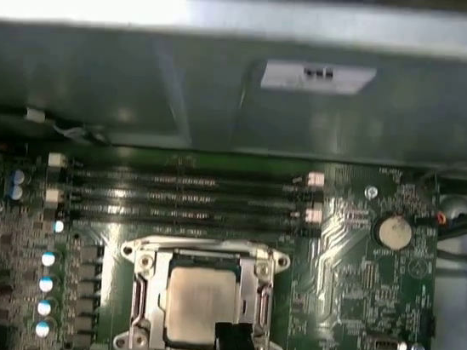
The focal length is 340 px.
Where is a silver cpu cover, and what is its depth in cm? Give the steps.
Position in the image: (193, 283)
Edge pixels: (132, 296), (271, 307)
Apparent span = √((271 − 132)² + (307 − 296)²) = 139 px
Physical span ≈ 8.2 cm
Distance = focal length × physical span / apparent span = 340 × 8.2 / 139 = 20.1 cm
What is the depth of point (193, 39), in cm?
8.3
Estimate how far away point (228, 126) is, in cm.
15.5
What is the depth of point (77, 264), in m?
0.20
